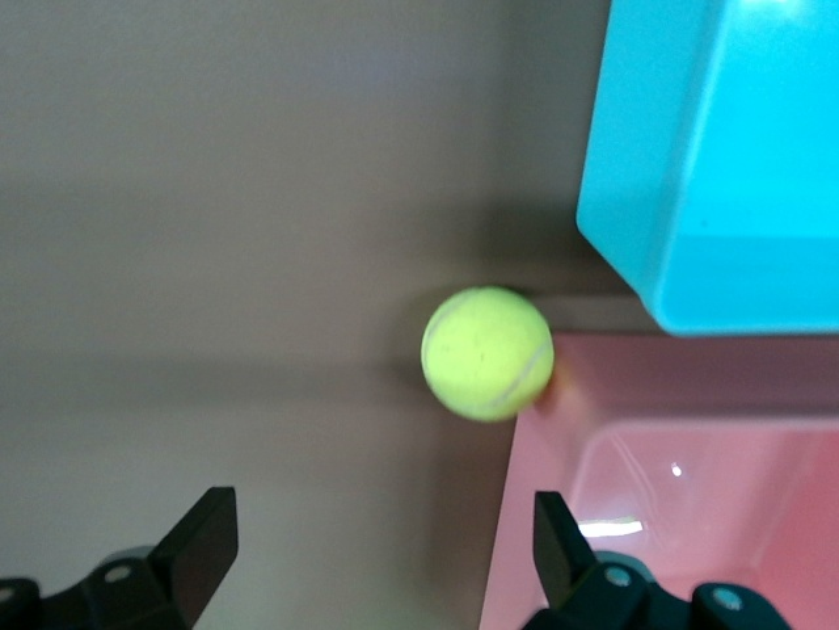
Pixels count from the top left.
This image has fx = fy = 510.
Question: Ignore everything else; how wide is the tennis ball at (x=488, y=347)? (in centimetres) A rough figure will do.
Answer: 7 centimetres

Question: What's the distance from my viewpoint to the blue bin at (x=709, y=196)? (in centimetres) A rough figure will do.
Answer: I'd say 28 centimetres.

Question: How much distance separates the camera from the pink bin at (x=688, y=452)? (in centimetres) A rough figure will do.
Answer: The pink bin at (x=688, y=452) sits about 35 centimetres away.

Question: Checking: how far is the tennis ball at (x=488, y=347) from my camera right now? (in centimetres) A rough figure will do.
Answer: The tennis ball at (x=488, y=347) sits about 25 centimetres away.

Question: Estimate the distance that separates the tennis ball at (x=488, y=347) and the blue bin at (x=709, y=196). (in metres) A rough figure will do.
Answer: Roughly 0.15 metres.

